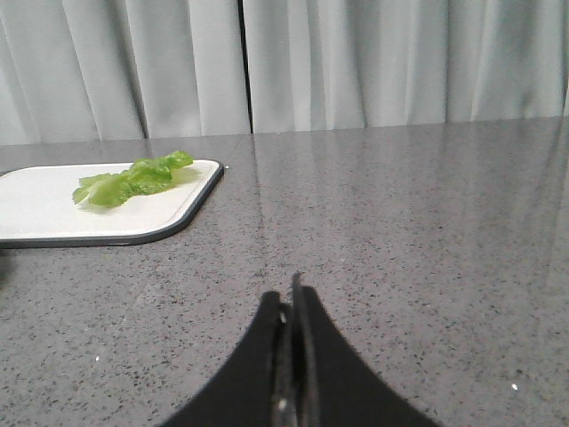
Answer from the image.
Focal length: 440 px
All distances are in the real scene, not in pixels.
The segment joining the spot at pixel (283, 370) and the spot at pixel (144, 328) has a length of 22.1 centimeters.
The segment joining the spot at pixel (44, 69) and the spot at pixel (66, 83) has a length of 4.0 centimeters.
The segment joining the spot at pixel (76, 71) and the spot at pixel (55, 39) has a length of 5.8 centimeters.
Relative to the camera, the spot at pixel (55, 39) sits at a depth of 74.3 centimeters.
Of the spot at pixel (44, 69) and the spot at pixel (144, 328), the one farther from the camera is the spot at pixel (44, 69).
